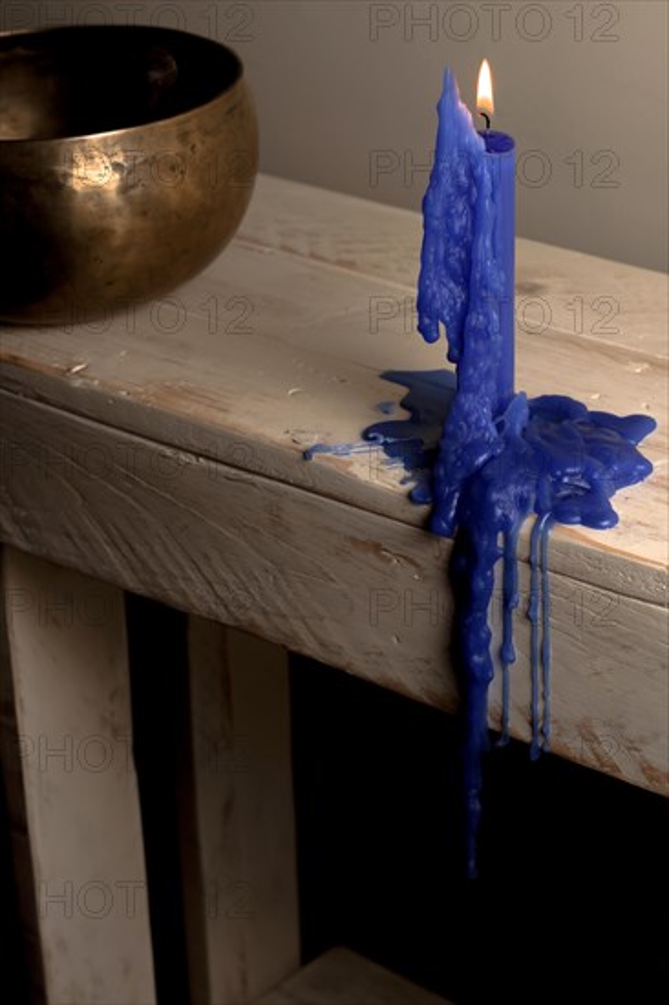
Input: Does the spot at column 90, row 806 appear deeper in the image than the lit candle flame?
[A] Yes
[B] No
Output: A
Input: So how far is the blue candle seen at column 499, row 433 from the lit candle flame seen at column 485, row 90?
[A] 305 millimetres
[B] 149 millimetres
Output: B
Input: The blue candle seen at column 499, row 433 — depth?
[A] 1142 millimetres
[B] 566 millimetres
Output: A
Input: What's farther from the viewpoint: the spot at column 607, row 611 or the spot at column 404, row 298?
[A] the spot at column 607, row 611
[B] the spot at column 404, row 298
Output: B
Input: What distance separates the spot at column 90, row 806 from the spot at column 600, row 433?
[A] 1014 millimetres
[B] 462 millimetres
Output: B
